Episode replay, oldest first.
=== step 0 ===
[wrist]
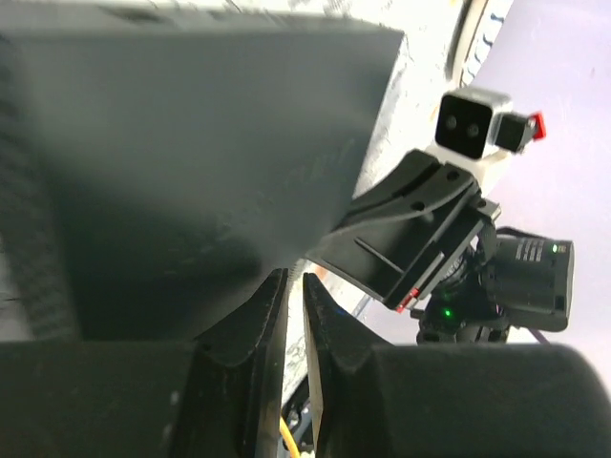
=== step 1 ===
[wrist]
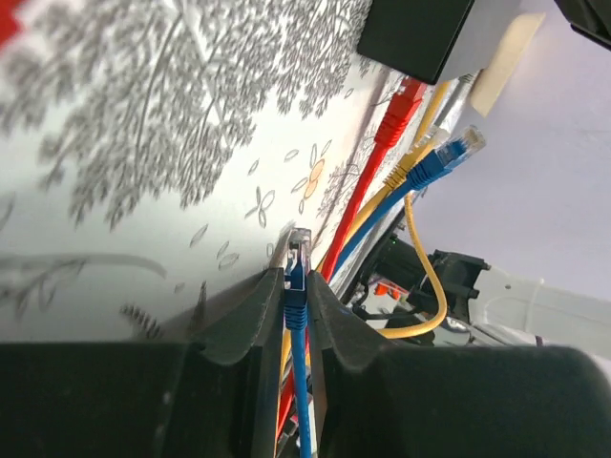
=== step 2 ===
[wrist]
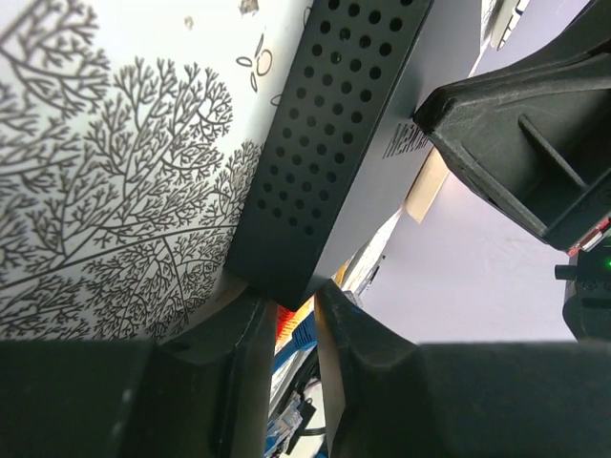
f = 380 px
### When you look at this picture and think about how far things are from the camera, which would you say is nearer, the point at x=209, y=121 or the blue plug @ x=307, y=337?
Pretty sure it's the point at x=209, y=121.

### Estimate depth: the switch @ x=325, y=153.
Close to 8.9 centimeters.

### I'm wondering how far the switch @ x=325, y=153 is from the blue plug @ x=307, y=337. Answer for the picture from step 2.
~13.2 centimeters

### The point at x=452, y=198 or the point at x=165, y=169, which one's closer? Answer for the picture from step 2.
The nearer one is the point at x=165, y=169.

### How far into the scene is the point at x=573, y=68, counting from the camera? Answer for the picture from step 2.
12.7 centimeters from the camera.

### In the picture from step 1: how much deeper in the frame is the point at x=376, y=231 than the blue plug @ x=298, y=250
25.9 centimeters farther.

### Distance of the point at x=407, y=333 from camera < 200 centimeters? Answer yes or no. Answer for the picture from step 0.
yes

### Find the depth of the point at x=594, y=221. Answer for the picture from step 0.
55.9 centimeters.

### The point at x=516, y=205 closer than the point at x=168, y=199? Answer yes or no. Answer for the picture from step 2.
no

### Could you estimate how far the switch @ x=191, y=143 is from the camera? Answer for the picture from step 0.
It's about 8.7 centimeters away.

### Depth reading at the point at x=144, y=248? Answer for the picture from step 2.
Estimated at 7.4 centimeters.

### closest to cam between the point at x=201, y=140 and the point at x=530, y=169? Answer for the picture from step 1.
Closer: the point at x=201, y=140

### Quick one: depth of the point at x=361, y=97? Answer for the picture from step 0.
16.4 centimeters or so.

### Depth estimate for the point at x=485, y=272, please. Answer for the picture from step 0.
About 29.1 centimeters from the camera.

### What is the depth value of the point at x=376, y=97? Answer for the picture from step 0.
About 17.6 centimeters from the camera.

